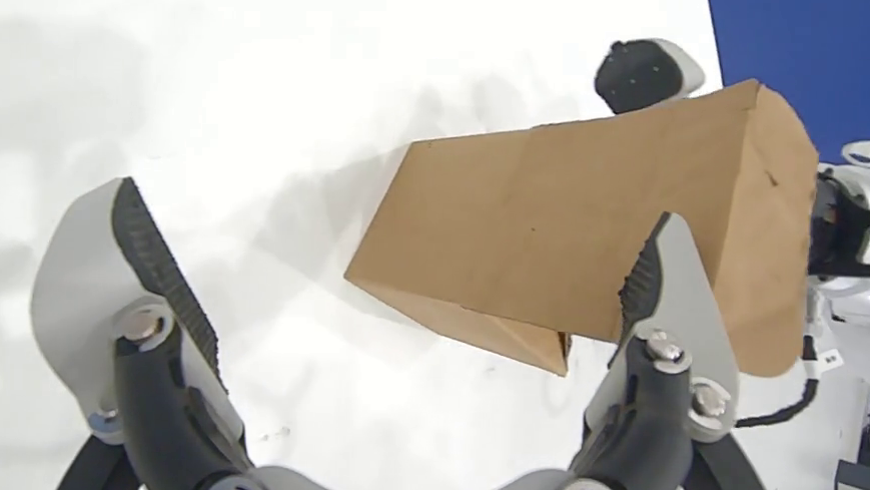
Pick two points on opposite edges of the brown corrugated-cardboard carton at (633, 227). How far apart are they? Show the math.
True size: about 16.7 cm
Opposite edges: (371, 225), (808, 229)
Size in the image = sqrt((808 - 371)^2 + (229 - 225)^2) = 437 px
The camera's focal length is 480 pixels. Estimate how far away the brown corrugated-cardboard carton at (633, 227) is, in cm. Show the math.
Depth = focal length * true size / size in the image = 480 * 16.7 / 437 = 18.3 cm
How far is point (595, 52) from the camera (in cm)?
36.7
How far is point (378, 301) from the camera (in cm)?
24.2
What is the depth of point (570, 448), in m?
0.365
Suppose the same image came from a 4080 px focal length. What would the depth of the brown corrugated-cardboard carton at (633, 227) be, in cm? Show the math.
Depth = focal length * true size / size in the image = 4080 * 16.7 / 437 = 155.9 cm
